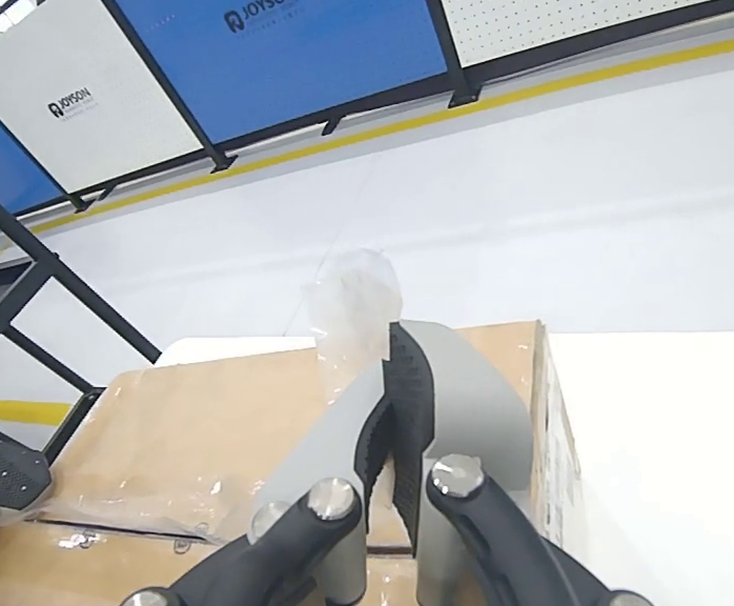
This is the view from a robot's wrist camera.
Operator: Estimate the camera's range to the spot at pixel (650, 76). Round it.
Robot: Around 174 centimeters.
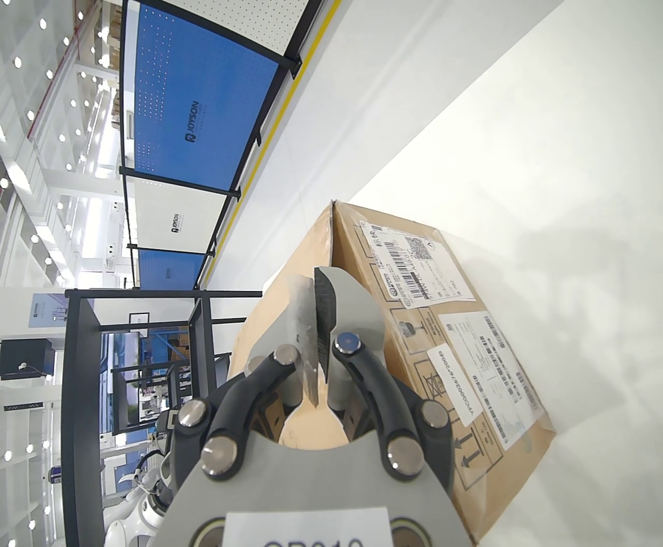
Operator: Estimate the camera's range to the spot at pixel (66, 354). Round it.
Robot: Around 59 centimeters.
